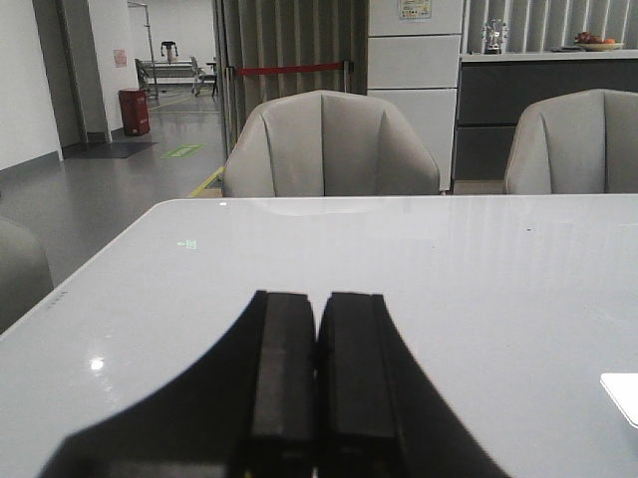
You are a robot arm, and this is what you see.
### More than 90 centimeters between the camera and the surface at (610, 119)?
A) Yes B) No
A

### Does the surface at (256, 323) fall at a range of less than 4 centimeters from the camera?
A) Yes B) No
B

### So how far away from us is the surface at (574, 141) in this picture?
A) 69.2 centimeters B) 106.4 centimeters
B

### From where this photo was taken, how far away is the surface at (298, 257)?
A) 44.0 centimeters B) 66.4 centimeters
B

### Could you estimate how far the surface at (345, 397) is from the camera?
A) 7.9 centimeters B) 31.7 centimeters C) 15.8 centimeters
A

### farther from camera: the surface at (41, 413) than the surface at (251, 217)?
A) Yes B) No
B

